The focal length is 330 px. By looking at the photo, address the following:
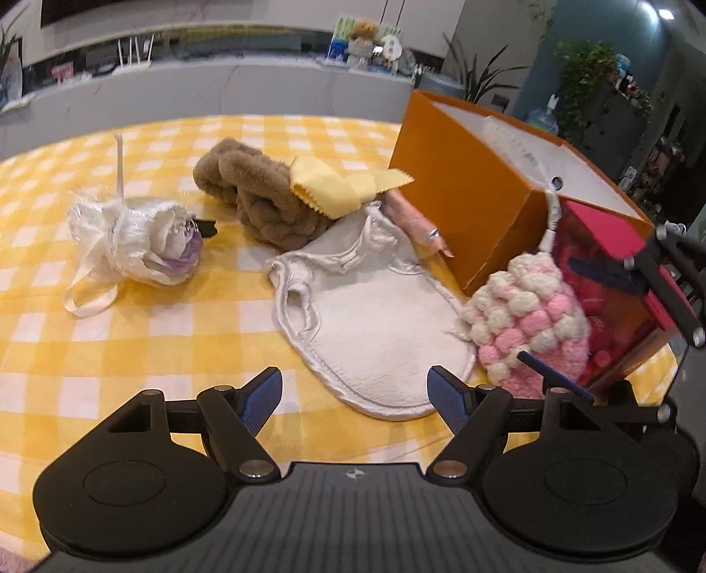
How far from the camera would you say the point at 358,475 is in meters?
0.057

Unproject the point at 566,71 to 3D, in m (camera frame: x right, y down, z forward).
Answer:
(1.655, -1.744, 1.722)

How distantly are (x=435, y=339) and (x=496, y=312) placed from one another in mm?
47

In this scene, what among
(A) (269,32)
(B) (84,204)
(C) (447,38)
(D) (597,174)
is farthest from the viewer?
(C) (447,38)

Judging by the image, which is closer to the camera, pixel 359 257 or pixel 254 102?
pixel 359 257

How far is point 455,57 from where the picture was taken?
1.527 m

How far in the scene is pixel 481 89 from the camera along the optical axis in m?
1.620

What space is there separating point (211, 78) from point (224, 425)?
160.4 centimetres

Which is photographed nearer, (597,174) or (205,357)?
(205,357)

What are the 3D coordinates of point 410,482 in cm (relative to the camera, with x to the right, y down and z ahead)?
(1.1, 3.6, 5.5)

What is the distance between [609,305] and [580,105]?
2692mm

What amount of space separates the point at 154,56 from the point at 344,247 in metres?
1.721

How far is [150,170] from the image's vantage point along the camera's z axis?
0.292 m

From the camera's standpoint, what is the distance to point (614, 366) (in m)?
0.159

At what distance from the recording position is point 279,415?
16.8cm

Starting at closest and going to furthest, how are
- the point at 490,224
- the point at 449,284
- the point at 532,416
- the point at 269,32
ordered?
the point at 532,416 < the point at 490,224 < the point at 449,284 < the point at 269,32

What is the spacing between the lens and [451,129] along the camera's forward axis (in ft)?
0.851

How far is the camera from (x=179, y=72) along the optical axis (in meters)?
1.067

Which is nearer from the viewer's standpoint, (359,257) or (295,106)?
(359,257)

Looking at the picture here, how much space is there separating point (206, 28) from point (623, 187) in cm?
380.6

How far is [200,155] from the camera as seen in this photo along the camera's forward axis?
329mm

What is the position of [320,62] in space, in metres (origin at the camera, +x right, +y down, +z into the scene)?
(-0.175, -1.180, 1.371)

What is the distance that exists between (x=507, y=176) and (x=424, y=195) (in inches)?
4.57
